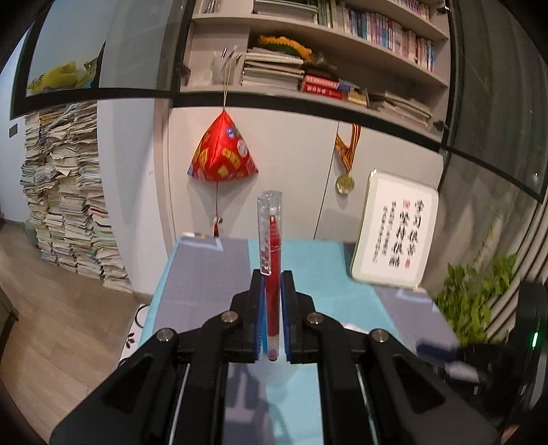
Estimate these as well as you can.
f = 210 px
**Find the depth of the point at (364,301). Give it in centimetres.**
37.2 cm.

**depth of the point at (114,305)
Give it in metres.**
0.752 m.

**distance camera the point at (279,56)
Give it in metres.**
0.513 m.

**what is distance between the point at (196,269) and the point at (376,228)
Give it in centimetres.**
38.3 cm.

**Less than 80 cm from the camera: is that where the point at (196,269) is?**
Yes.

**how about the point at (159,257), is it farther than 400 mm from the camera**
Yes.

